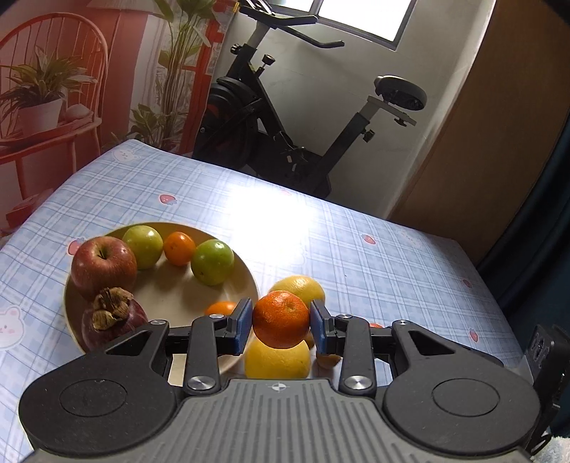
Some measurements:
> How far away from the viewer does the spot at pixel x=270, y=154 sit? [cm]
111.6 cm.
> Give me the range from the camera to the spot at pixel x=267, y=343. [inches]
The camera is 5.4 in from the spot at pixel x=267, y=343.
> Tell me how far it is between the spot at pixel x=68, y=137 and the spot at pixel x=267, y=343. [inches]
Roughly 31.5 in.
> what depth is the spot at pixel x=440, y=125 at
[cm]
Depth: 54.3 cm.
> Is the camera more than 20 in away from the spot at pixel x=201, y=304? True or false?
False.
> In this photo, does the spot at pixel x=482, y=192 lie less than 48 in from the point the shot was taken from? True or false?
True.
